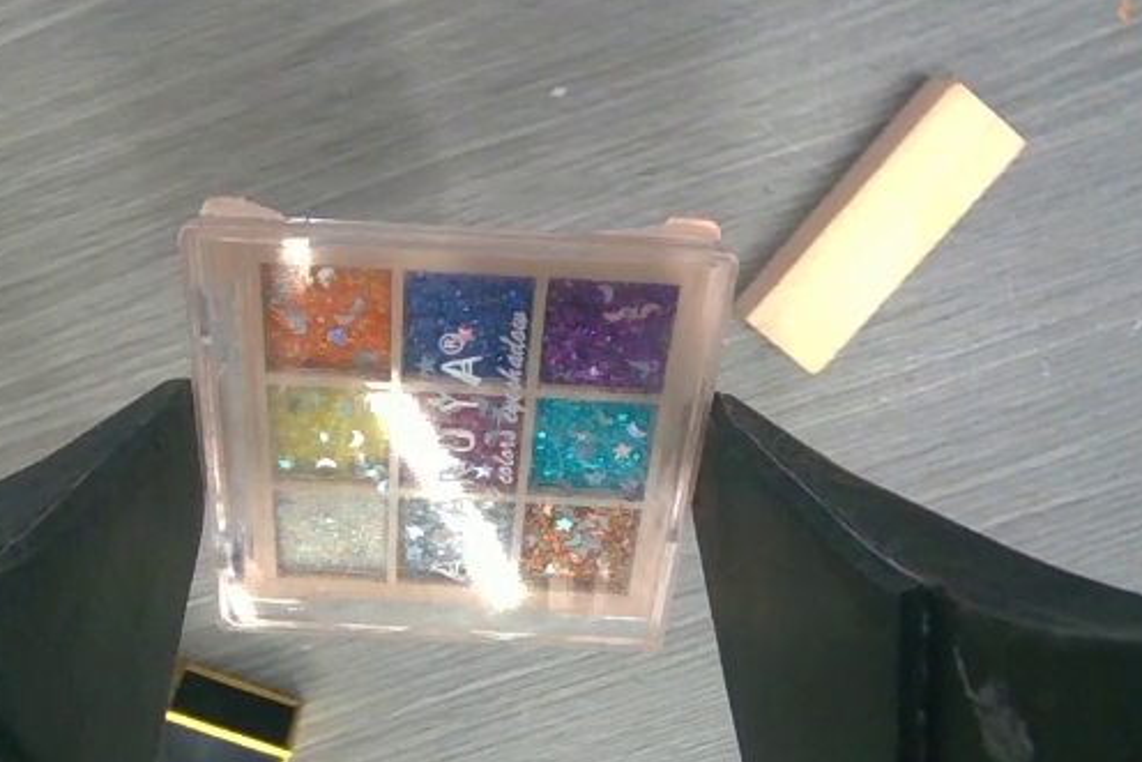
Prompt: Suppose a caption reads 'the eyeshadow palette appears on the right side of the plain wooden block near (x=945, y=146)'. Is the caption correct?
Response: No.

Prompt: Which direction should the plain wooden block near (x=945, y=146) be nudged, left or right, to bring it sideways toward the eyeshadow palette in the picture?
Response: Left.

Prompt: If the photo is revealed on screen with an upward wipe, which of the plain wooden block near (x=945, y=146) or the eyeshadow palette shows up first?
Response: The eyeshadow palette.

